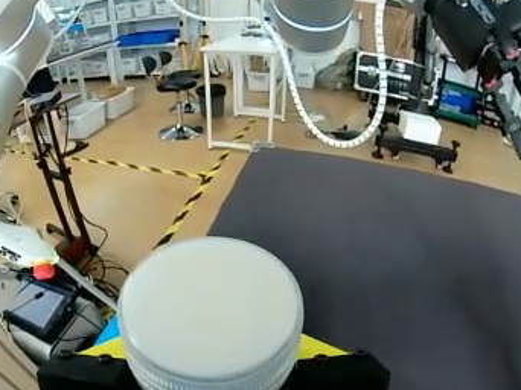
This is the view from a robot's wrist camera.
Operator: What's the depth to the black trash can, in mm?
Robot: Roughly 2601 mm from the viewpoint.
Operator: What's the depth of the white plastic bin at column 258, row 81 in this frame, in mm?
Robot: I'd say 3248 mm.
